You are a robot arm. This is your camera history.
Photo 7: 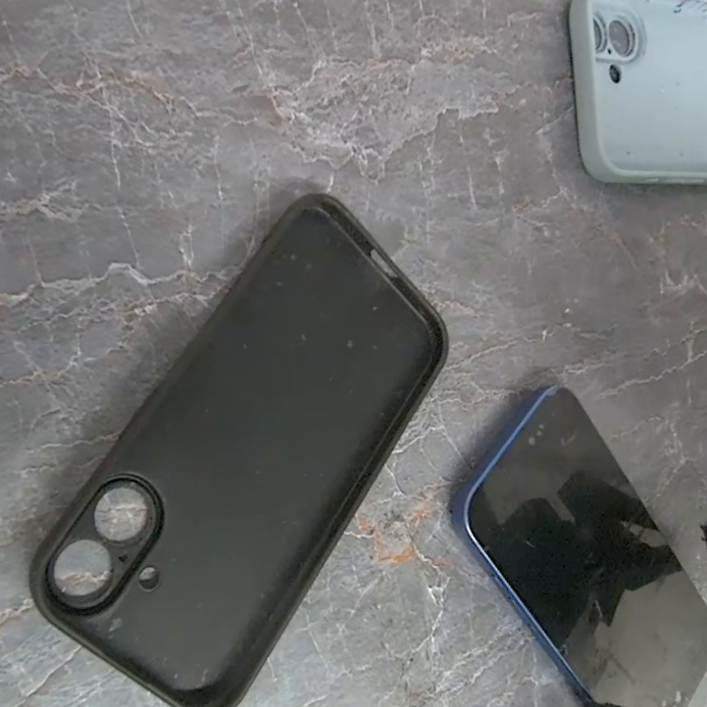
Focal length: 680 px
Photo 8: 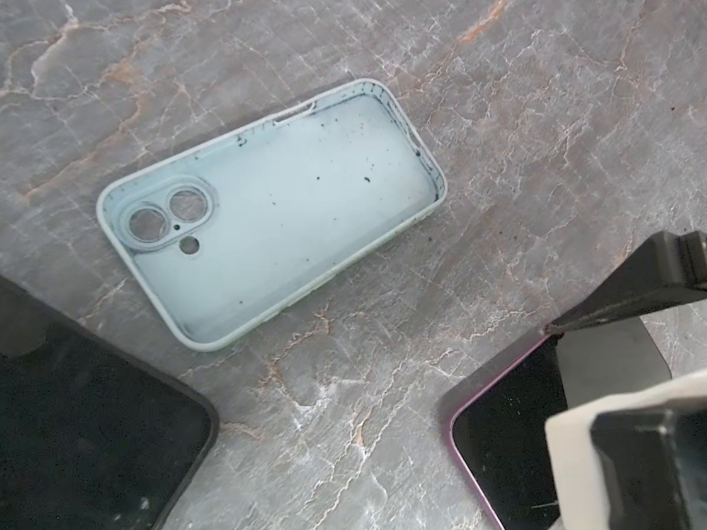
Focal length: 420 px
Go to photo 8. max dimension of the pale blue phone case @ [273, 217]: 154 mm
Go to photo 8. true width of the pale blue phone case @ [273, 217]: 78 mm
